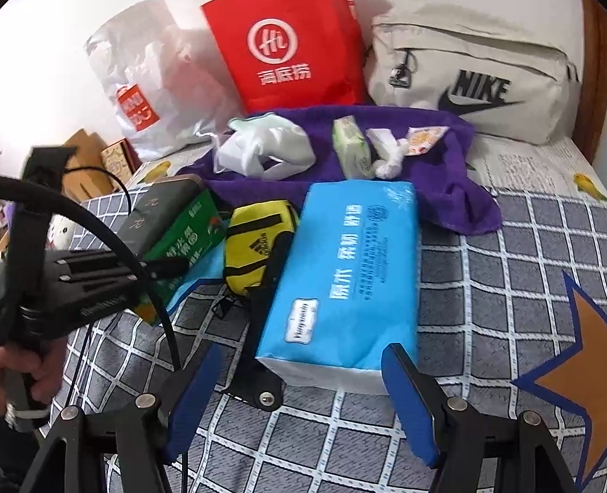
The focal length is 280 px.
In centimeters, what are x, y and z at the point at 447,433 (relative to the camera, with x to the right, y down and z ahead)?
(4.2, 5.2, 5.9)

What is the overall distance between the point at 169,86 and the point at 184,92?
0.106 feet

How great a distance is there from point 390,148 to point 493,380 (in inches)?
10.45

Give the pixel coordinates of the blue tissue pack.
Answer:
(350, 274)

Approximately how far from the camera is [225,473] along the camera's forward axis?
14.4cm

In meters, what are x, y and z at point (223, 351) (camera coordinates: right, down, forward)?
(-0.065, 0.084, 0.210)

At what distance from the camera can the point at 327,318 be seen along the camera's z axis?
0.15m

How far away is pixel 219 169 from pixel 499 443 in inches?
15.84

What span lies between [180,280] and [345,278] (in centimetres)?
15.1

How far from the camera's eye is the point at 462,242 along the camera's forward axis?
22.2cm

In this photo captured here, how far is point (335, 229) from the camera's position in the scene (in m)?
0.19

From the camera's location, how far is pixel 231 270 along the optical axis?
0.24m

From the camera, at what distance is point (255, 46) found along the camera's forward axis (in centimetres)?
37.8

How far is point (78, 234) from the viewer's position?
44.3 centimetres

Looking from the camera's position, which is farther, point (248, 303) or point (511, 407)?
point (248, 303)

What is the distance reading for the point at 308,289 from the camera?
0.16 metres

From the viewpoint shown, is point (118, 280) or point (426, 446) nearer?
point (426, 446)

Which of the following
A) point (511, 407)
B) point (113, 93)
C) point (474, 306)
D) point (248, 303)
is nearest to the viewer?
point (511, 407)
